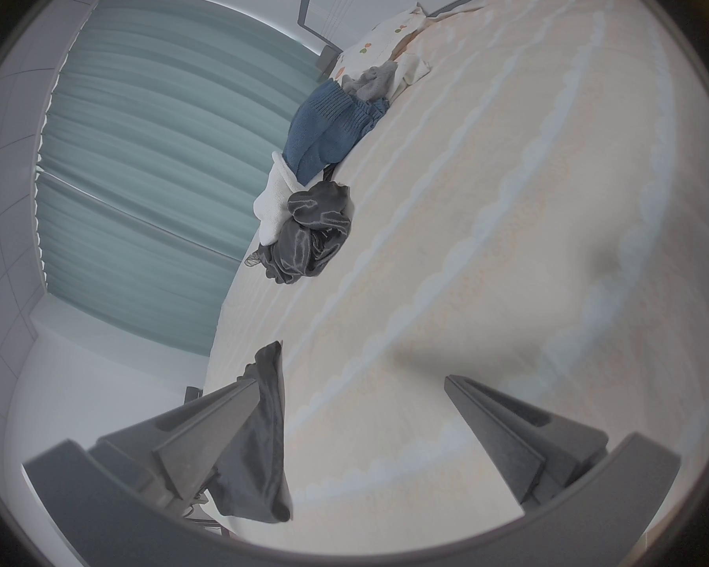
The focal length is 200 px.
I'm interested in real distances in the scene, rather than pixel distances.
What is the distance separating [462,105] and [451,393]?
0.243 meters

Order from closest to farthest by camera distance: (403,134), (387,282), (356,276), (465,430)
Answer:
1. (465,430)
2. (387,282)
3. (356,276)
4. (403,134)

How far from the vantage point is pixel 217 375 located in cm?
68.9

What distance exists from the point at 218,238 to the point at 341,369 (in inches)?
70.53

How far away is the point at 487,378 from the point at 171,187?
6.314 ft

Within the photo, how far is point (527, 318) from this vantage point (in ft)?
0.253

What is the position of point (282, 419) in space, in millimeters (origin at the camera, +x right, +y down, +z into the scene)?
(-84, 162, 208)

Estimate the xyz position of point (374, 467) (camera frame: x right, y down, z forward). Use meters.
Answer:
(0.014, 0.118, 0.104)

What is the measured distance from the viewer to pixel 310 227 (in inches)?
10.01

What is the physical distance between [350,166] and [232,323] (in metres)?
0.723

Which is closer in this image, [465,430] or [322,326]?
[465,430]

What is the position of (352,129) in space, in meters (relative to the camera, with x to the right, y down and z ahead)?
(0.000, -0.275, 0.313)

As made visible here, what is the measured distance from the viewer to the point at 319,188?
0.281m

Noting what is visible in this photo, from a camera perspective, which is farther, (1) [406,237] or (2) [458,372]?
(1) [406,237]

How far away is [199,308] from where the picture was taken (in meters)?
1.810

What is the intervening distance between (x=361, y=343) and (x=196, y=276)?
2.073 metres

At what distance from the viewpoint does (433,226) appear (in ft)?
0.460

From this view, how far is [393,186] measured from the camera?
0.650 feet

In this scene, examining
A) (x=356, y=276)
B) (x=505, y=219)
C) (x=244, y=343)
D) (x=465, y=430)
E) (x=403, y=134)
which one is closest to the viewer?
(x=465, y=430)

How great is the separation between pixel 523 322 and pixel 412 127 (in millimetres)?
241

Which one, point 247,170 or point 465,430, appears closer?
point 465,430

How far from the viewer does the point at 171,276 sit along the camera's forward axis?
4.918 ft

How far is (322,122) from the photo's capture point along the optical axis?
0.287 m
